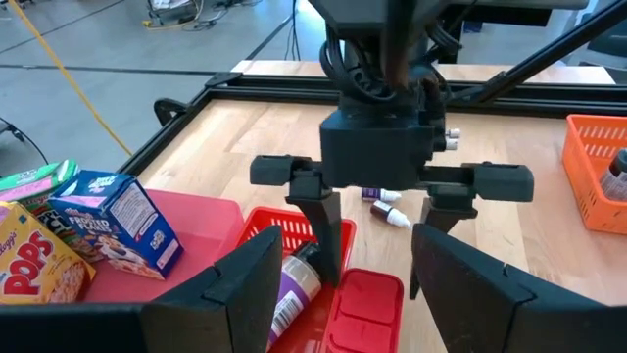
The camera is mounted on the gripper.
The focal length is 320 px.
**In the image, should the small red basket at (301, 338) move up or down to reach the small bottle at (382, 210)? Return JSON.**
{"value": "up"}

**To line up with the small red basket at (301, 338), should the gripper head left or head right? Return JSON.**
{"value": "left"}

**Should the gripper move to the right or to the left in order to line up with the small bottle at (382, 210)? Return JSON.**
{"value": "right"}

